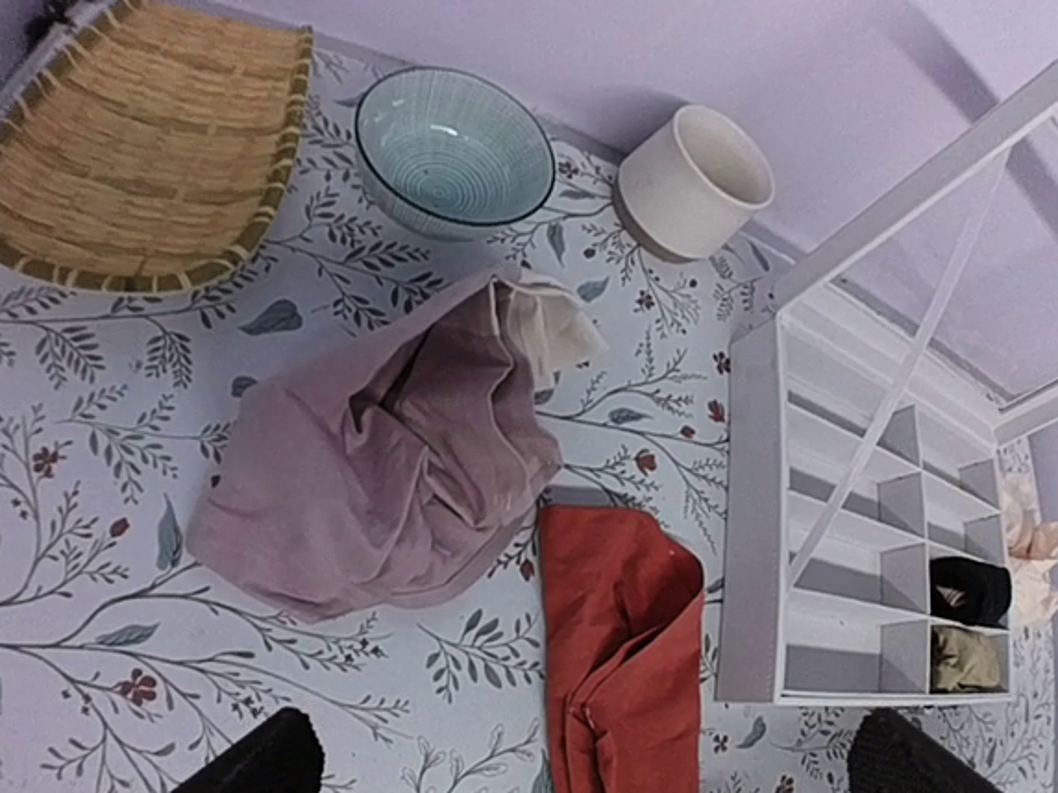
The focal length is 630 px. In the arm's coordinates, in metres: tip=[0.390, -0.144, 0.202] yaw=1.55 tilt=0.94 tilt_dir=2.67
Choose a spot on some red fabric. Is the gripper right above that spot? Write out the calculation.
Red fabric: pixel (620, 583)
Where the gripper would land: (357, 691)
Gap right in the picture ≈ 0.128 m
Gap up in the picture ≈ 0.060 m
Picture right, in the arm's axes = (cos(yaw), sin(yaw)) = (cos(1.55), sin(1.55)) = (0.021, 1.000)
Picture up, in the arm's axes = (-sin(yaw), cos(yaw)) = (-1.000, 0.021)
Move = gap right × picture right + gap up × picture up = 0.128 × (0.021, 1.000) + 0.060 × (-1.000, 0.021) = (-0.057, 0.129) m
Target = tip + move = (0.390, -0.144) + (-0.057, 0.129) = (0.333, -0.015) m
Distance to move = √((-0.057)² + 0.129²) = 0.141 m
Lined up (within 0.02 m)? 0.141 ≥ 0.02, so no
